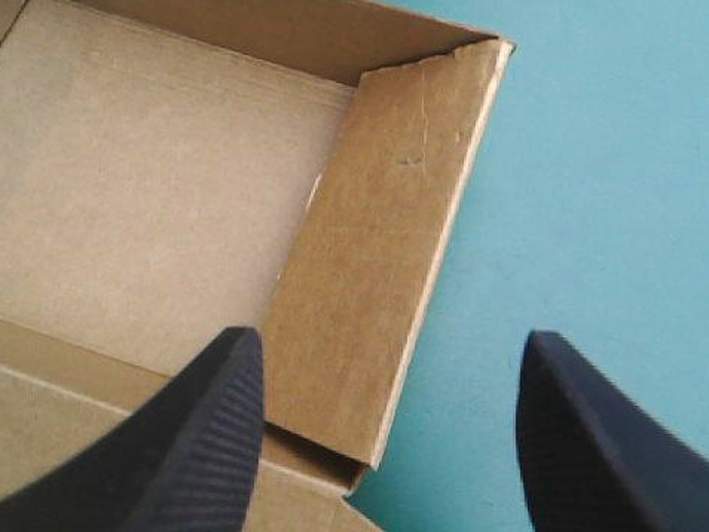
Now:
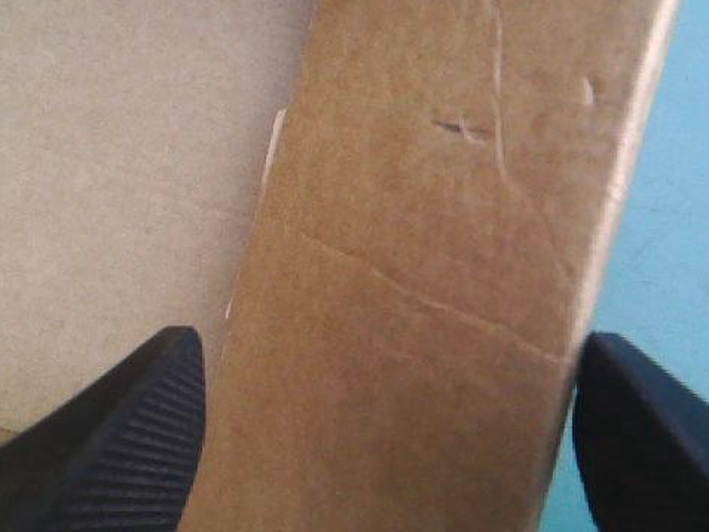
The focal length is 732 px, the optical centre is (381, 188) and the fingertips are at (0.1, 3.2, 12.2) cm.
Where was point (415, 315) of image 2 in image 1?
[381, 239]
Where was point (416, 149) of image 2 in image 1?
[388, 175]
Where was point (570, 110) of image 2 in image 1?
[451, 144]
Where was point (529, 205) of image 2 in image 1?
[433, 182]
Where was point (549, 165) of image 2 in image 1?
[442, 166]
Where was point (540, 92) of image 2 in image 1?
[440, 141]
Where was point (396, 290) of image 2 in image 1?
[373, 233]
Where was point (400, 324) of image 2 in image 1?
[374, 246]
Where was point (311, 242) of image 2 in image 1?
[331, 229]
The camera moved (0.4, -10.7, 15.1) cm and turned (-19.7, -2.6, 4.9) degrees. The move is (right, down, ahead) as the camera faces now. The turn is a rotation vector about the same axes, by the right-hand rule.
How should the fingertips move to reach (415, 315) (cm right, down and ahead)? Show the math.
In image 1: (381, 239)
Lens distortion: small
Corrected for the turn = (381, 239) rotated by (19.7, 2.6, -4.9) degrees = (409, -19)
Disparity in y = -19 - 315 = -334 px
Pixels from centre = -19 - 188 = -207 px
Depth = (focal length × move down - pixels from centre × move ahead) / disparity = (732 × (-10.7) - (-207) × 15.1) / (-334) = (-7832.4 - (-3125.7)) / (-334) = -4706.7 / (-334) = 14.1 cm
Right of the camera = (x - centre x) × depth / focal length = (415 - 381) × 14.1 / 732 = 0.7 cm
Down from the camera = (y - centre y) × depth / focal length = (315 - 188) × 14.1 / 732 = 2.4 cm
Offset = (right, down, depth) - fingertips = (0.7, 2.4, 14.1) - (0.1, 3.2, 12.2) = (0.6, -0.8, 1.9) cm
Between the fingers? no
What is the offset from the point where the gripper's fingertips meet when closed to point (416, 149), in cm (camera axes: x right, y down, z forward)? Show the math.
In image 1: (388, 175)
Lens distortion: small
Corrected for the turn = (388, 175) rotated by (19.7, 2.6, -4.9) degrees = (411, -91)
Disparity in y = -91 - 149 = -240 px
Pixels from centre = -91 - 188 = -279 px
Depth = (focal length × move down - pixels from centre × move ahead) / disparity = (732 × (-10.7) - (-279) × 15.1) / (-240) = (-7832.4 - (-4212.9)) / (-240) = -3619.5 / (-240) = 15.1 cm
Right of the camera = (x - centre x) × depth / focal length = (416 - 381) × 15.1 / 732 = 0.7 cm
Down from the camera = (y - centre y) × depth / focal length = (149 - 188) × 15.1 / 732 = -0.8 cm
Offset = (right, down, depth) - fingertips = (0.7, -0.8, 15.1) - (0.1, 3.2, 12.2) = (0.6, -4.0, 2.9) cm
Between the fingers? no
